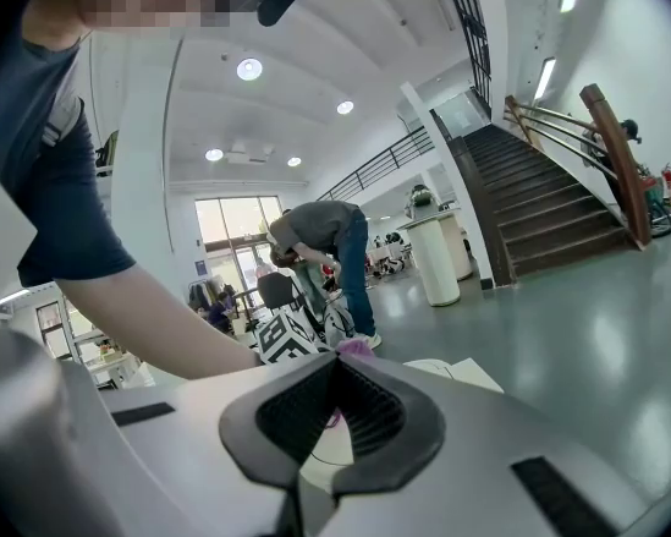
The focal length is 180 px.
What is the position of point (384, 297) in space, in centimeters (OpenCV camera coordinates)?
(65.3, 39.5, 240.6)

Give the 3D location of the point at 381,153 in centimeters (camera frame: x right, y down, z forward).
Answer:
(145.8, -366.7, 520.5)

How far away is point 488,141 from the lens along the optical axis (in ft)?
8.653

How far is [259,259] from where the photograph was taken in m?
6.321

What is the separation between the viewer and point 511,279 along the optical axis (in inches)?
44.73

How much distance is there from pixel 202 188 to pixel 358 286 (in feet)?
22.756

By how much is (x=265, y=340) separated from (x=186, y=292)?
607.6 cm

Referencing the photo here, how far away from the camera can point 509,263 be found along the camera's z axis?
1145mm

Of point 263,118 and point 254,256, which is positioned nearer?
point 263,118

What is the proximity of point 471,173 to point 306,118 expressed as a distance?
5710 millimetres

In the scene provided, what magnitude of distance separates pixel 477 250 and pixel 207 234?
22.719 ft

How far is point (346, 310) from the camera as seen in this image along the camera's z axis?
137.4 centimetres

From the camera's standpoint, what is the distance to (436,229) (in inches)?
53.52

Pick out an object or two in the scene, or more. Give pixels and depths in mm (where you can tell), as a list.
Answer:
- cloth (356, 349): 350 mm
- lid (449, 373)

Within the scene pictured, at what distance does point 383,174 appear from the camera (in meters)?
5.461

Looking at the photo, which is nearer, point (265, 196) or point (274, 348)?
point (274, 348)

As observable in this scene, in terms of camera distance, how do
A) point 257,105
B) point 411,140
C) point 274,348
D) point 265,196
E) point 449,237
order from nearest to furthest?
point 274,348, point 449,237, point 257,105, point 411,140, point 265,196

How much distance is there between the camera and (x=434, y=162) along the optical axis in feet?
13.807
